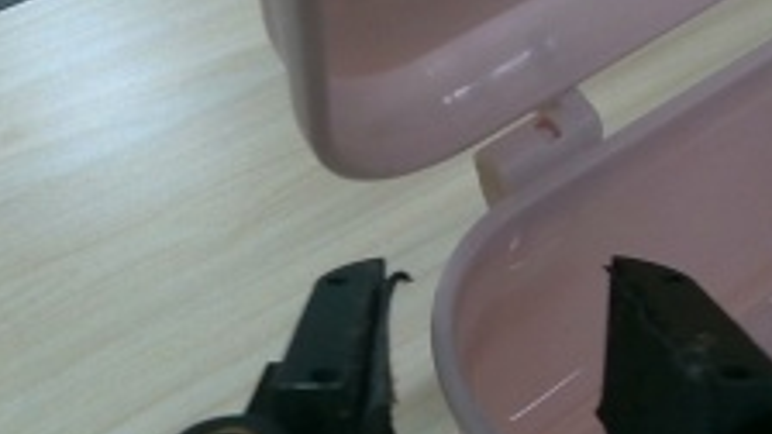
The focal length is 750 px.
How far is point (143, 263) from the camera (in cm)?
26.5
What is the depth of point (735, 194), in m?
0.176
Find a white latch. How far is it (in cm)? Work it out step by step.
Location: (560, 132)
Edges: (480, 184), (592, 110)
Size in pixels = √((592 − 480)² + (184 − 110)²) = 134 px
Real size ≈ 2.0 cm
Distance = focal length × real size ÷ size in pixels = 750 × 2.0 ÷ 134 = 11.2 cm
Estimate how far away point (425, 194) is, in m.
0.276
